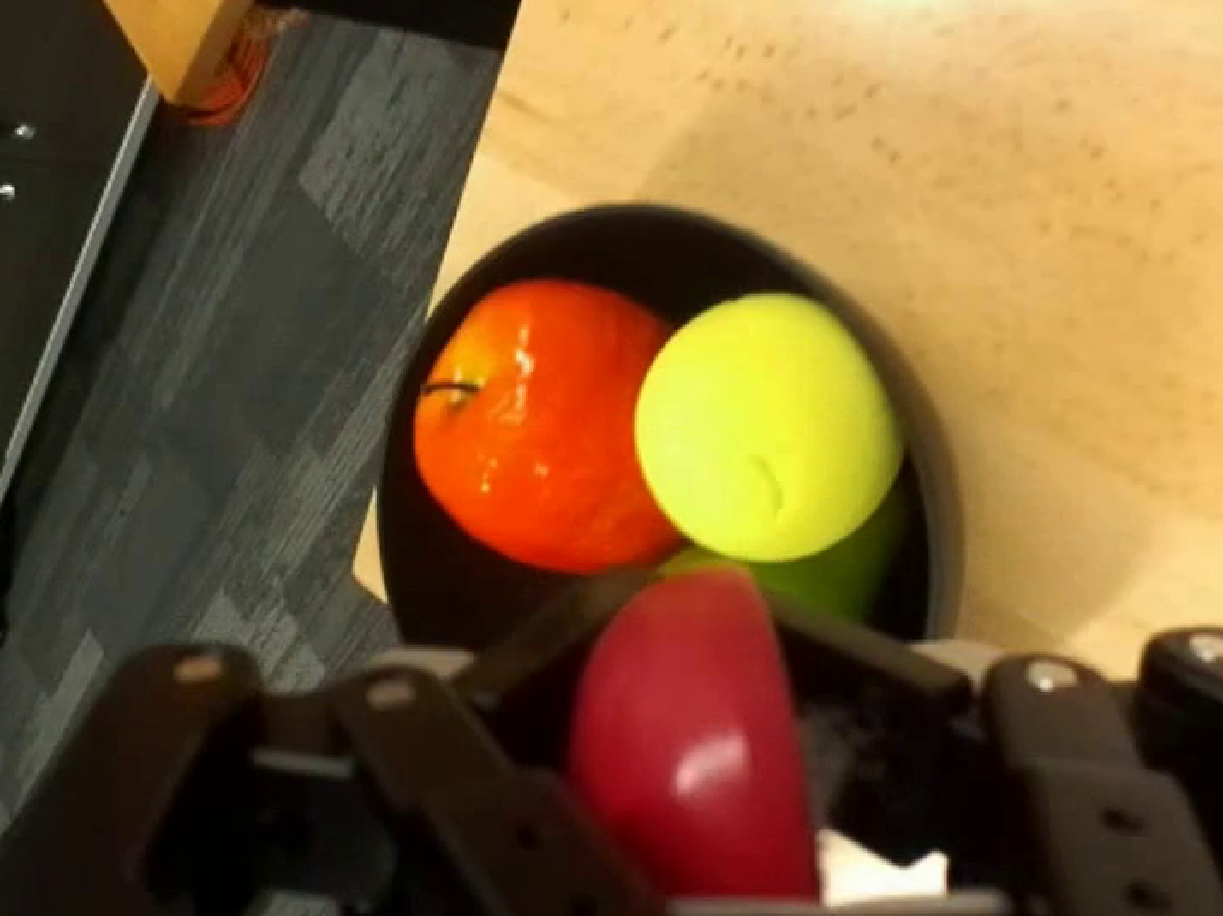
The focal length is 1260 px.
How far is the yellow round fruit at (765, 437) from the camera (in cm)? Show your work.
Physical size ≈ 5.8 cm
Opposite edges: (703, 312), (821, 549)
Size in pixels = sqrt((821 - 703)^2 + (549 - 312)^2) = 265 px
Depth = focal length * physical size / size in pixels = 1260 * 5.8 / 265 = 27.6 cm
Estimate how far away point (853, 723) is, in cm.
13.9
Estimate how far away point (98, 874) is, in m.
0.10
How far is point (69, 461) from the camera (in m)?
2.31
